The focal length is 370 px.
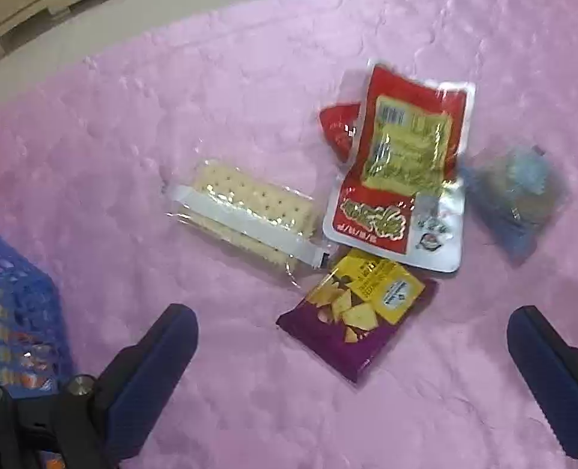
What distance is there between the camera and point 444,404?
6.87 inches

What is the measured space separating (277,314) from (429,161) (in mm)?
133

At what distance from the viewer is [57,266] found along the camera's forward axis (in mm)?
227

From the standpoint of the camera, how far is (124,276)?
0.723 feet

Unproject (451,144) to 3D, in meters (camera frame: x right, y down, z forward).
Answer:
(0.107, -0.059, 0.221)

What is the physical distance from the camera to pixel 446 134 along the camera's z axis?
0.734 feet

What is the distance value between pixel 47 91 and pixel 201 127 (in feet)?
0.67

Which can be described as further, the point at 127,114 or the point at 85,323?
the point at 127,114

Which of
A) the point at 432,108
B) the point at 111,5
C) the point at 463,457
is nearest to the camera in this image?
the point at 463,457

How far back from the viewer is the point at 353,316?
0.19 meters

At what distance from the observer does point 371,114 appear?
0.23 m

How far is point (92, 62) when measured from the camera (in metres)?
0.31

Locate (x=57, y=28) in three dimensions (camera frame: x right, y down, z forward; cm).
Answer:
(-95.5, -75.2, 106.6)

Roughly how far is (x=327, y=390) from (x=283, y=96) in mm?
202

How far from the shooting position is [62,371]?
0.631 feet

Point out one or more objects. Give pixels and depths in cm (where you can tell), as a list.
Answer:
- purple chip bag (360, 322): 19.0 cm
- big red-and-yellow pouch (401, 169): 21.8 cm
- smaller red packet (337, 123): 23.5 cm
- pink quilted cover (405, 455): 16.7 cm
- clear cracker pack (250, 209)

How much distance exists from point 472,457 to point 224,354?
151mm
